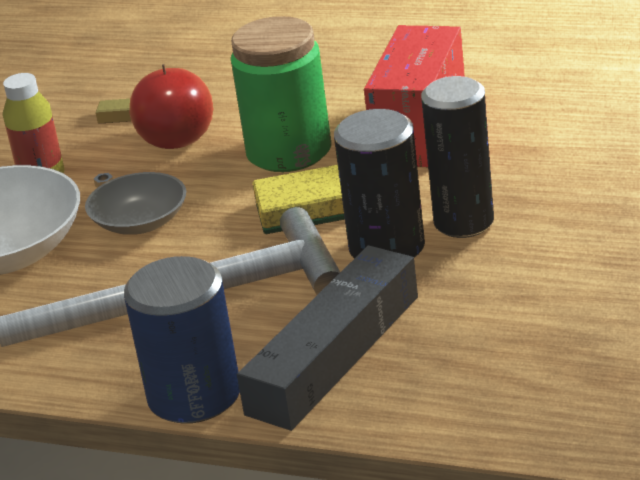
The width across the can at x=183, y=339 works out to 7 centimetres.
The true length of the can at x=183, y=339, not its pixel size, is 13 centimetres.
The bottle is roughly 4 centimetres across.
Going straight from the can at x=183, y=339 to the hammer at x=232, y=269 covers 19 centimetres.
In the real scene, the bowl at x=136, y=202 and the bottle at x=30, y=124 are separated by 13 centimetres, point to point.
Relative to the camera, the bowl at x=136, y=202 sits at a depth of 160 centimetres.
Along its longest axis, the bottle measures 9 centimetres.
